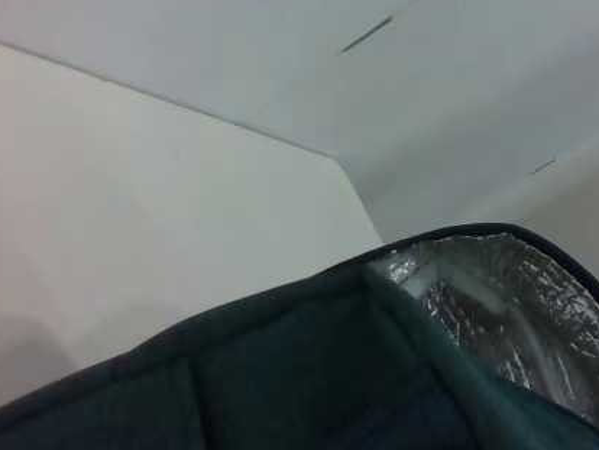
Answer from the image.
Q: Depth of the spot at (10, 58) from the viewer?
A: 46.2 centimeters
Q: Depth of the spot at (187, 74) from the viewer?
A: 57.0 centimeters
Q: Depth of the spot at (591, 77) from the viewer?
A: 93.6 centimeters
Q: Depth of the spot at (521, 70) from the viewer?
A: 82.3 centimeters
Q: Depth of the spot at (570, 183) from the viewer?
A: 139.1 centimeters
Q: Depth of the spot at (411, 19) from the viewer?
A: 62.9 centimeters
